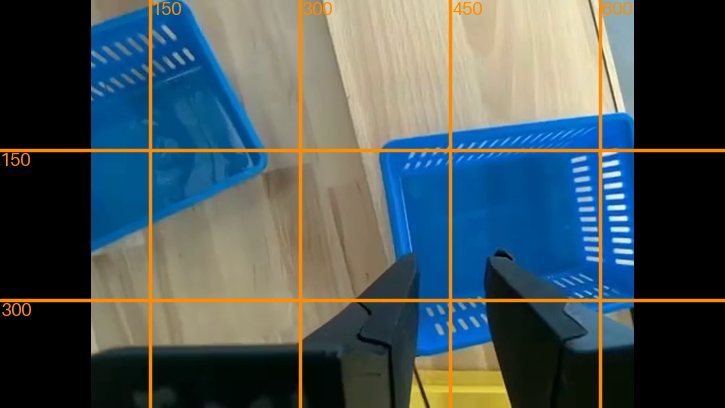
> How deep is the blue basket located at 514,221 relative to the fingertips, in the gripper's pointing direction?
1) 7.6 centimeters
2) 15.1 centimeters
2
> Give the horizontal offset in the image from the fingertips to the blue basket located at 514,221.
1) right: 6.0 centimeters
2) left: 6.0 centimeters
1
